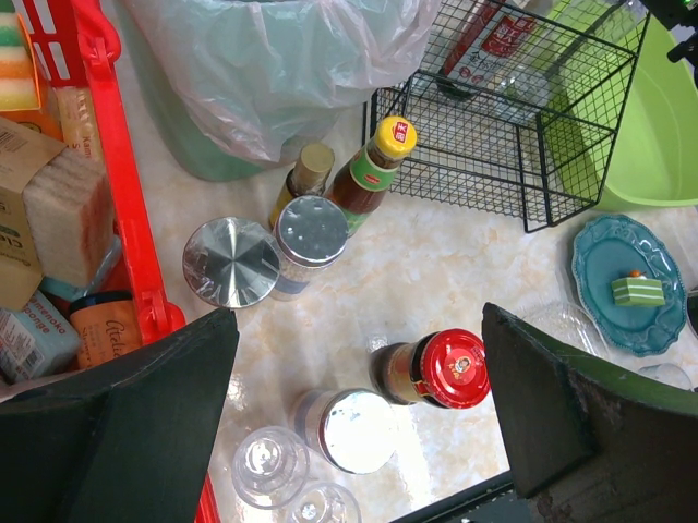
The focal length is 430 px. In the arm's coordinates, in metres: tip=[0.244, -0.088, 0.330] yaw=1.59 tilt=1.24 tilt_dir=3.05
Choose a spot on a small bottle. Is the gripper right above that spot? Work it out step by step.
Small bottle: at (362, 182)
Going straight down, the gripper lands at: (266, 382)
Offset right in the image: about 0.058 m
Offset up in the image: about 0.164 m
Image right, in the arm's axes = (cos(yaw), sin(yaw)) = (cos(1.59), sin(1.59)) = (-0.019, 1.000)
Image up, in the arm's axes = (-sin(yaw), cos(yaw)) = (-1.000, -0.019)
Move = offset right * image right + offset up * image up = 0.058 * (-0.019, 1.000) + 0.164 * (-1.000, -0.019) = (-0.165, 0.055) m
Target = tip + move = (0.244, -0.088) + (-0.165, 0.055) = (0.079, -0.033) m
Length of the move = sqrt((-0.165)^2 + 0.055^2) = 0.174 m
Lined up (within 0.02 m)? 0.174 >= 0.02, so no
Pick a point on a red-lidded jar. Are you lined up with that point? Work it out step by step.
Red-lidded jar: at (440, 371)
Going straight down, the gripper lands at: (266, 382)
Offset right in the image: about 0.126 m
Offset up in the image: about 0.003 m
Image right, in the arm's axes = (cos(yaw), sin(yaw)) = (cos(1.59), sin(1.59)) = (-0.019, 1.000)
Image up, in the arm's axes = (-sin(yaw), cos(yaw)) = (-1.000, -0.019)
Move = offset right * image right + offset up * image up = 0.126 * (-0.019, 1.000) + 0.003 * (-1.000, -0.019) = (-0.005, 0.126) m
Target = tip + move = (0.244, -0.088) + (-0.005, 0.126) = (0.239, 0.038) m
Length of the move = sqrt((-0.005)^2 + 0.126^2) = 0.126 m
Lined up (within 0.02 m)? 0.126 >= 0.02, so no
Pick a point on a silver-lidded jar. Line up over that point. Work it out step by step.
Silver-lidded jar: at (311, 229)
Going straight down, the gripper lands at: (266, 382)
Offset right in the image: about 0.012 m
Offset up in the image: about 0.106 m
Image right, in the arm's axes = (cos(yaw), sin(yaw)) = (cos(1.59), sin(1.59)) = (-0.019, 1.000)
Image up, in the arm's axes = (-sin(yaw), cos(yaw)) = (-1.000, -0.019)
Move = offset right * image right + offset up * image up = 0.012 * (-0.019, 1.000) + 0.106 * (-1.000, -0.019) = (-0.106, 0.010) m
Target = tip + move = (0.244, -0.088) + (-0.106, 0.010) = (0.138, -0.078) m
Length of the move = sqrt((-0.106)^2 + 0.010^2) = 0.106 m
Lined up already (within 0.02 m)? 0.106 >= 0.02, so no
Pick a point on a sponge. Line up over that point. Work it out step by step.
Sponge: at (69, 206)
Going straight down, the gripper lands at: (266, 382)
Offset right in the image: about -0.150 m
Offset up in the image: about 0.093 m
Image right, in the arm's axes = (cos(yaw), sin(yaw)) = (cos(1.59), sin(1.59)) = (-0.019, 1.000)
Image up, in the arm's axes = (-sin(yaw), cos(yaw)) = (-1.000, -0.019)
Move = offset right * image right + offset up * image up = -0.150 * (-0.019, 1.000) + 0.093 * (-1.000, -0.019) = (-0.090, -0.152) m
Target = tip + move = (0.244, -0.088) + (-0.090, -0.152) = (0.154, -0.240) m
Length of the move = sqrt((-0.090)^2 + (-0.152)^2) = 0.177 m
Lined up already (within 0.02 m)? 0.177 >= 0.02, so no
